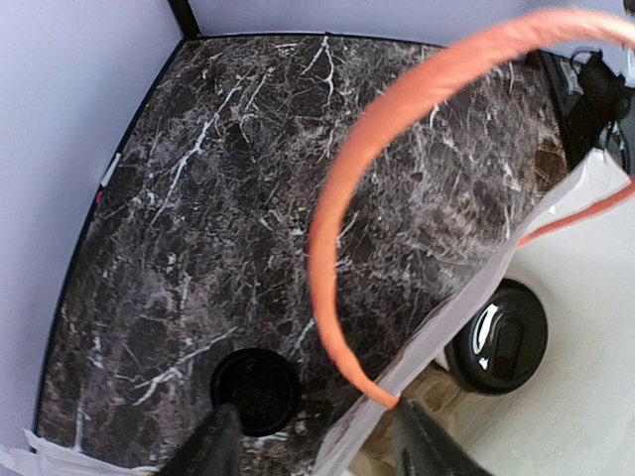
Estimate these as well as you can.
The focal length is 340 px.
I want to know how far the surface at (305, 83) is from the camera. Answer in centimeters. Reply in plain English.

The surface at (305, 83) has a depth from the camera of 50.0 cm.

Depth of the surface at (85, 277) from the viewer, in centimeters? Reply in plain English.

The distance between the camera and the surface at (85, 277) comes out to 41.5 cm.

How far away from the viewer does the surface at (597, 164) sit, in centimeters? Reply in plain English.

The estimated depth of the surface at (597, 164) from the camera is 11.5 cm.

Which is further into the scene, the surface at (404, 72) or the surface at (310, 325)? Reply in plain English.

Of the surface at (404, 72) and the surface at (310, 325), the more remote from the camera is the surface at (404, 72).

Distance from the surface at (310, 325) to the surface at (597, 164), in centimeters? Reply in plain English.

Measured point to point, the surface at (597, 164) and the surface at (310, 325) are 31.0 cm apart.

